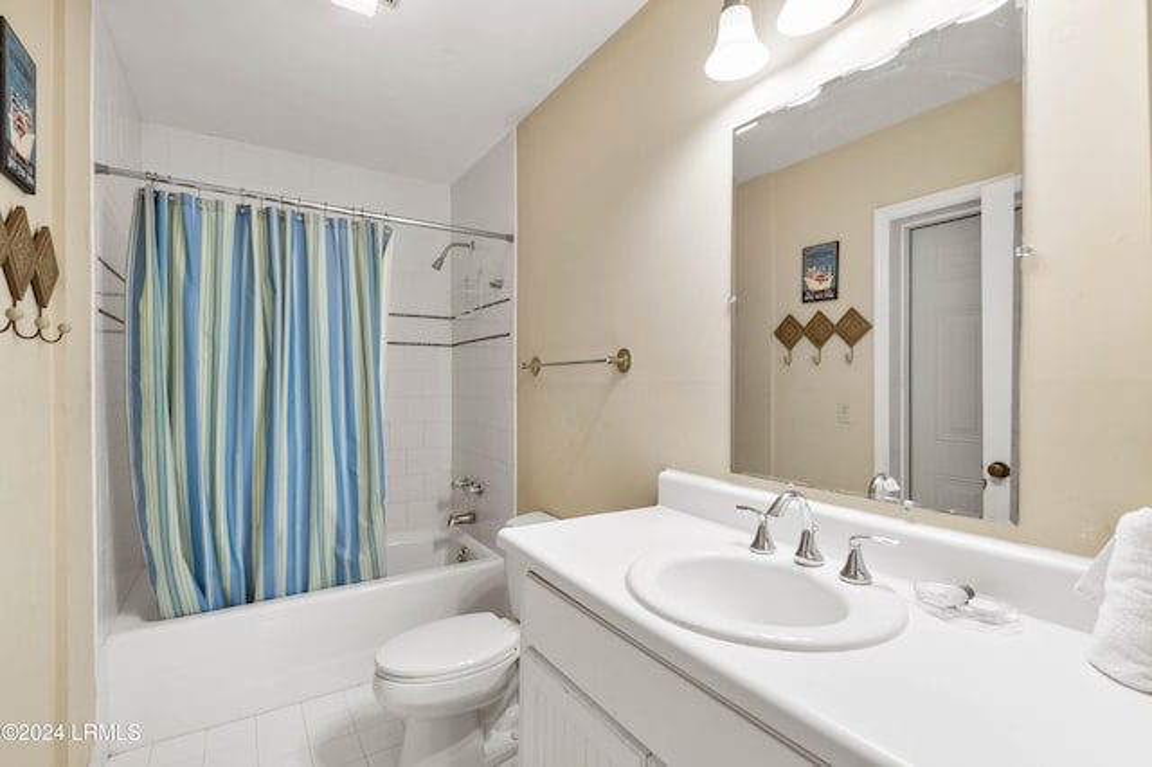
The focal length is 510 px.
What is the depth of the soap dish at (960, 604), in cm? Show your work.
Opposite edges: (915, 597), (1016, 612)
Physical size ≈ 14.8 cm
Size in the image = √((1016 − 915)² + (612 − 597)²) = 102 px
Distance = focal length × physical size / size in the image = 510 × 14.8 / 102 = 74.0 cm
